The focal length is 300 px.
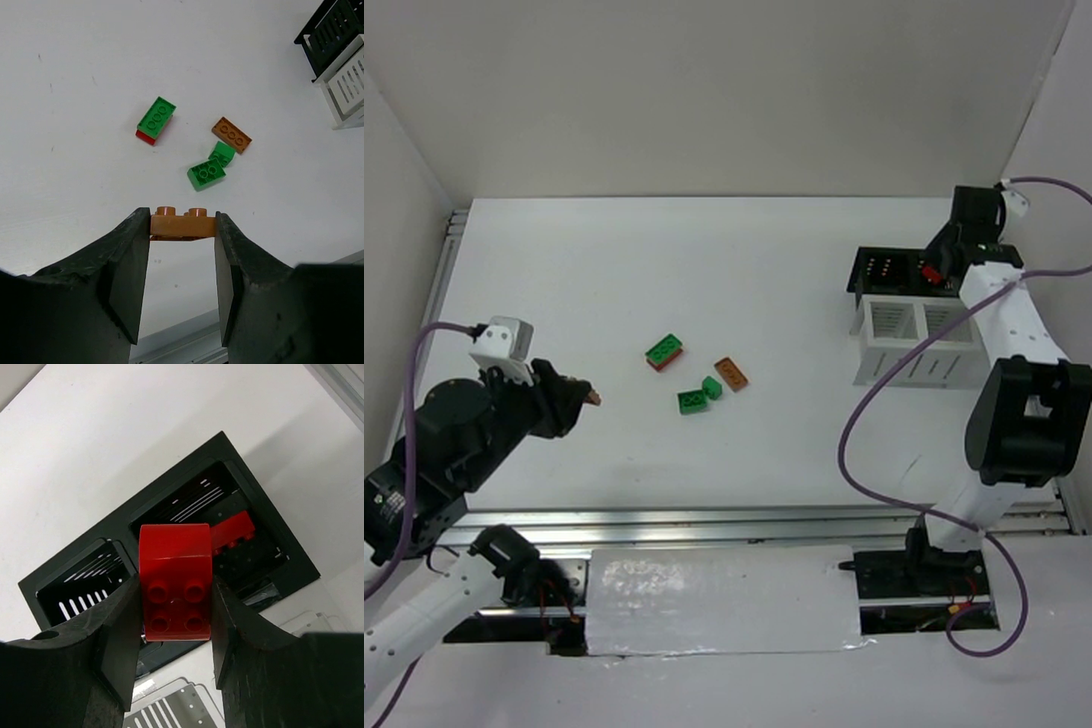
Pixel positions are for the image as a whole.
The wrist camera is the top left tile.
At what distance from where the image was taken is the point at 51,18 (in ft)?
1.633

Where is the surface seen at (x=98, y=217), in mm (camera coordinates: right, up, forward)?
(-109, -47, 402)

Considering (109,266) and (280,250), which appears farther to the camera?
(280,250)

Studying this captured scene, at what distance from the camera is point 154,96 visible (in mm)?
492

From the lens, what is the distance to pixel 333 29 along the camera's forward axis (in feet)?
1.765

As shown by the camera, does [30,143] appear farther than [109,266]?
Yes

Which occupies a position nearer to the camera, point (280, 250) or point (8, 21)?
point (280, 250)

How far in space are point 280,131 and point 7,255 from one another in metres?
0.455

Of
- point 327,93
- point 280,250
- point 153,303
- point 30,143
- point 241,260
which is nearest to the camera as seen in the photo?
point 153,303

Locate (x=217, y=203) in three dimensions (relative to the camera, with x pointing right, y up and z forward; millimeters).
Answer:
(54, -33, 450)

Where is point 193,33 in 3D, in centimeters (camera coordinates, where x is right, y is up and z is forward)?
(2.3, 28.0, 56.5)

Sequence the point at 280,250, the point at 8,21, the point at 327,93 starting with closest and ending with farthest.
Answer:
1. the point at 280,250
2. the point at 8,21
3. the point at 327,93

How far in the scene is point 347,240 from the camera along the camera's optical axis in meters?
0.483

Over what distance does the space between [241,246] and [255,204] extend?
374mm

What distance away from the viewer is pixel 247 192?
470 mm

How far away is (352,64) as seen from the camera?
1.677ft

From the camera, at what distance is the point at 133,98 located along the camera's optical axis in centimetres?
48.0

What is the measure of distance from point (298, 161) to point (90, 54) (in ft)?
1.285

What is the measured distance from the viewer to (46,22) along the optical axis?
1.617 feet

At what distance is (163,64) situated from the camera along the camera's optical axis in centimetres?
52.1

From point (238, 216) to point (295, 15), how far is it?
0.507m

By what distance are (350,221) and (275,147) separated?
0.179 m

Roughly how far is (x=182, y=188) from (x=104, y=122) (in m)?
0.152
